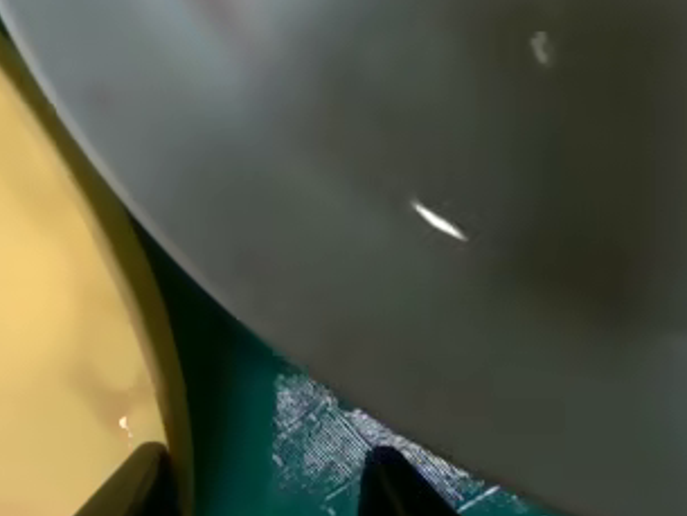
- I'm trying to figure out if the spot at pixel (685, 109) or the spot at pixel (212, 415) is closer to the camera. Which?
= spot at pixel (685, 109)
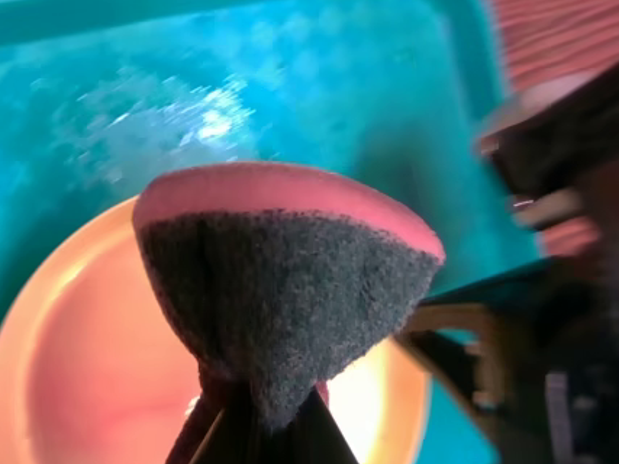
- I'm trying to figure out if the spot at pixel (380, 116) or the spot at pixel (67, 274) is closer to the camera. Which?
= spot at pixel (67, 274)
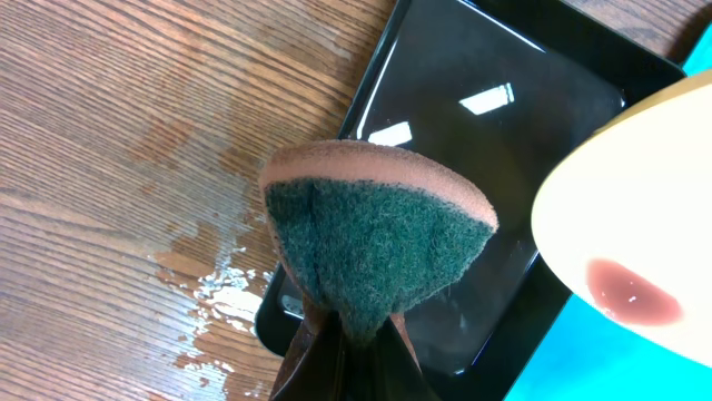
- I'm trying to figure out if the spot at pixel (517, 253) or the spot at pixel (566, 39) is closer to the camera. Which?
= spot at pixel (566, 39)
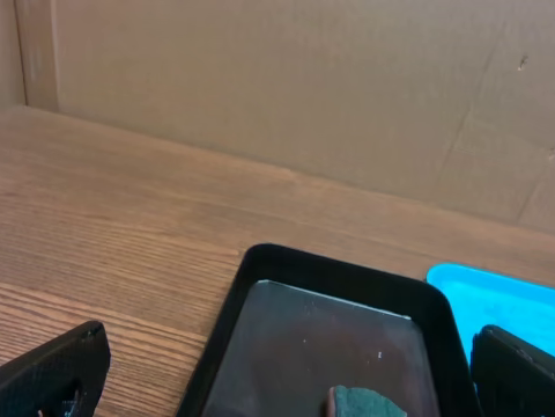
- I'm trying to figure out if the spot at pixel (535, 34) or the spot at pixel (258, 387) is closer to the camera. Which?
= spot at pixel (258, 387)
